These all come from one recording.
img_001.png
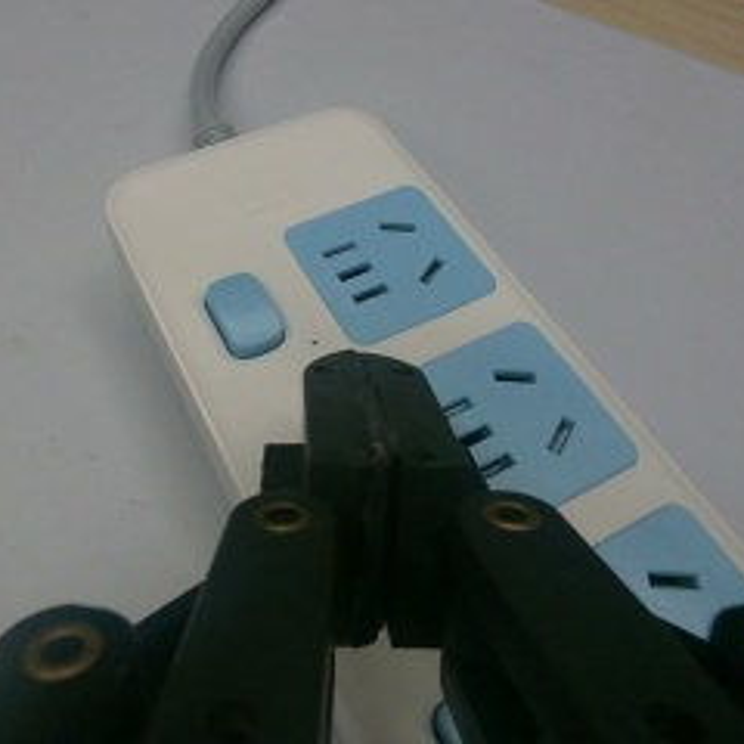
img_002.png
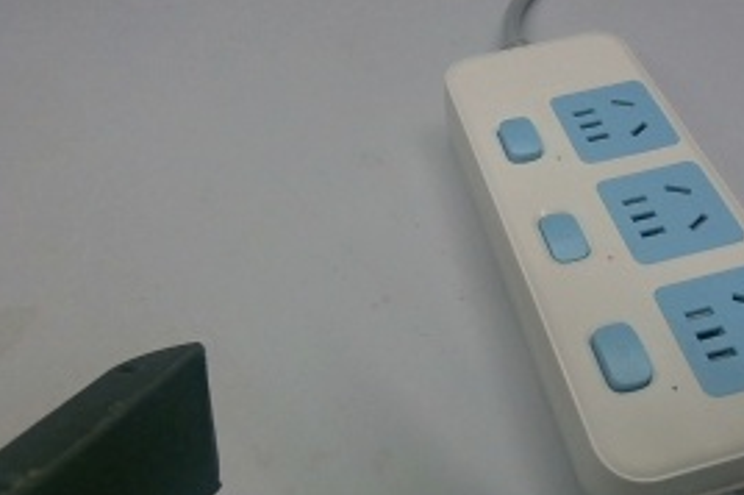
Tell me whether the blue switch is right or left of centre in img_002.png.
right
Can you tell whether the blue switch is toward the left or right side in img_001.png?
left
